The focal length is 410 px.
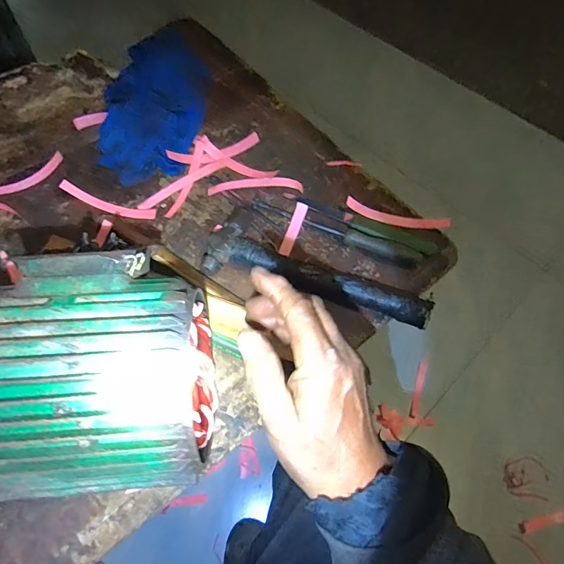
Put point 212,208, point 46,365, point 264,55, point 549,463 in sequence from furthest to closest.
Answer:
1. point 264,55
2. point 549,463
3. point 212,208
4. point 46,365

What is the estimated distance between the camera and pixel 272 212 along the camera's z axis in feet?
1.932

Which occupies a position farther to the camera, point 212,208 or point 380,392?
point 380,392

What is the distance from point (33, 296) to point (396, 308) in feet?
1.238

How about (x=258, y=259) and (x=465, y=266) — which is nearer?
(x=258, y=259)

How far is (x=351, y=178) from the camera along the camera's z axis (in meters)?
0.628

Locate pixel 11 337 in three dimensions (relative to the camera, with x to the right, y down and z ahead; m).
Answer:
(-0.208, 0.043, 0.314)

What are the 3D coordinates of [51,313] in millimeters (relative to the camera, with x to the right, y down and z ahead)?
(-184, 25, 325)

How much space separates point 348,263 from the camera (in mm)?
556

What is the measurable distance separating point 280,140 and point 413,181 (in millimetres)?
1046

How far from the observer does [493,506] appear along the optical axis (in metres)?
1.003

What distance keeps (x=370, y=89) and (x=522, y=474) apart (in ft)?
4.565

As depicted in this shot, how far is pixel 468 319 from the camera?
1.256 m

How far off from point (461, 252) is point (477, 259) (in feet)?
0.202

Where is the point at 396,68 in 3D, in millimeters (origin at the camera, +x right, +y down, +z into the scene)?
(428, -802, 1526)

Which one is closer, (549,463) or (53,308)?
(53,308)

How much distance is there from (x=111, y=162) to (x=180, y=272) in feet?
0.789

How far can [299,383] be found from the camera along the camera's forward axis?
0.855 ft

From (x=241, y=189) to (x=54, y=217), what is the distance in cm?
26.5

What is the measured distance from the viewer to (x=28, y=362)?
306 mm

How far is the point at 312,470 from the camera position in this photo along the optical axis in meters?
0.256

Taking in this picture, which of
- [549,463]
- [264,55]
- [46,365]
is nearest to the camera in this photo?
[46,365]

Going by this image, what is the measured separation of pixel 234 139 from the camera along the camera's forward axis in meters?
0.669
